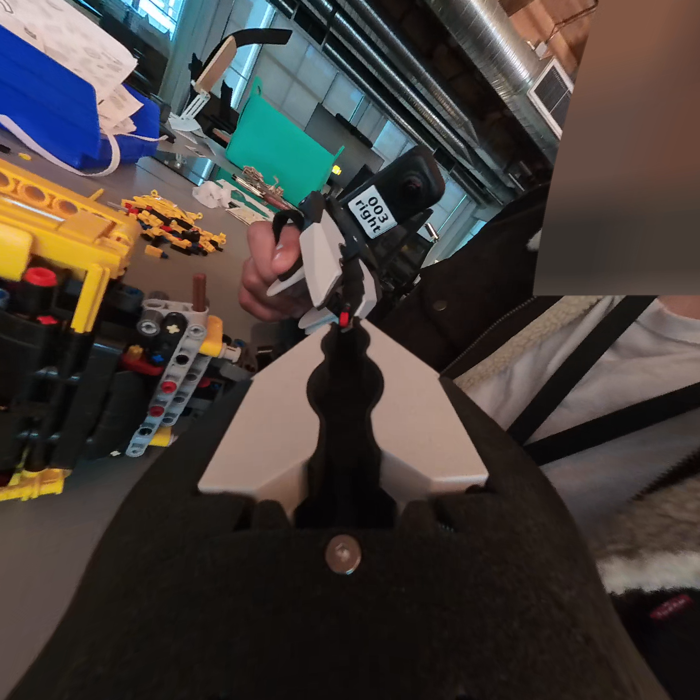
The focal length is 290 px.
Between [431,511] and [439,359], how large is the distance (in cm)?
30.2

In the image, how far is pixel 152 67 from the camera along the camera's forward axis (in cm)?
495.7

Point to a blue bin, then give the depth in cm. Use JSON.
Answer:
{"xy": [45, 102], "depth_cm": 33.8}

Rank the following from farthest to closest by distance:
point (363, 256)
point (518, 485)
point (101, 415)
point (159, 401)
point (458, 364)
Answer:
point (458, 364), point (363, 256), point (159, 401), point (101, 415), point (518, 485)

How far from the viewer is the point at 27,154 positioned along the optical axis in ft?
1.114

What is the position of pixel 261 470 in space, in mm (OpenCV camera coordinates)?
(-20, 28, 67)

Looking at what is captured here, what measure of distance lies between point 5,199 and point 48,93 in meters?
0.437

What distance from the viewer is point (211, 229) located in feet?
1.641

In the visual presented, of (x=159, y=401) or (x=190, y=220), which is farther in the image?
(x=190, y=220)

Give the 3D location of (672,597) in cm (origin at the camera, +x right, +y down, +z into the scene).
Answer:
(15.6, 11.9, 14.2)

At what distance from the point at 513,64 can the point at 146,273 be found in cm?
407.2

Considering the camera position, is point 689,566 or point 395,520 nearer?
point 689,566

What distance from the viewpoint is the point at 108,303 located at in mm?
112

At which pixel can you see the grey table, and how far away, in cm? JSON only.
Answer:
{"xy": [57, 549], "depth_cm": 12.0}

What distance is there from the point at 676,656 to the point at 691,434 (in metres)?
0.115

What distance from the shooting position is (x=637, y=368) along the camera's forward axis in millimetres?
213

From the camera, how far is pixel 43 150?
353 millimetres

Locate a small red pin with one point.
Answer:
(343, 318)

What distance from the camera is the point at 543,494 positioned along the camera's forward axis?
0.063 meters

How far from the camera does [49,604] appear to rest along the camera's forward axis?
10.9 cm
